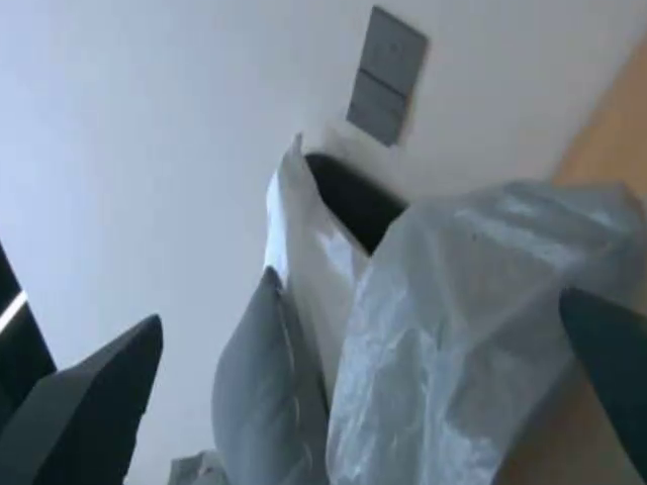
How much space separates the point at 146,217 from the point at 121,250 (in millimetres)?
250

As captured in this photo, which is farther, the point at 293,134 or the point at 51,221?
the point at 51,221

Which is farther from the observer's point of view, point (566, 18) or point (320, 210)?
point (320, 210)

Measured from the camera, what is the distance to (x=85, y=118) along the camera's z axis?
123.8 centimetres

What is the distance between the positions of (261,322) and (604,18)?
23.37 inches

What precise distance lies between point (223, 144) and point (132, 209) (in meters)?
0.466

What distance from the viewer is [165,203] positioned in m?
1.289

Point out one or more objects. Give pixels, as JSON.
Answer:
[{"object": "bag", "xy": [464, 348]}]

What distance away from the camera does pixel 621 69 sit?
617 mm

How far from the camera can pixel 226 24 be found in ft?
2.886

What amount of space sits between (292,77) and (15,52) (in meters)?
0.792

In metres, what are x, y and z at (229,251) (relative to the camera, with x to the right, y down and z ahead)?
(-0.240, 0.017, 1.269)

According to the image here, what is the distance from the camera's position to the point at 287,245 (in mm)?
879

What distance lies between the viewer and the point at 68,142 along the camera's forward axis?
1336mm

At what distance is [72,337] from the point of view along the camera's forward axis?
2.325 metres

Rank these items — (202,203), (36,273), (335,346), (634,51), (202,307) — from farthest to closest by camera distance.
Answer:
(36,273), (202,307), (202,203), (335,346), (634,51)

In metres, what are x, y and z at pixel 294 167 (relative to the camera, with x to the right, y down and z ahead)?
(-0.051, -0.100, 0.885)

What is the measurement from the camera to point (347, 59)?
2.646ft
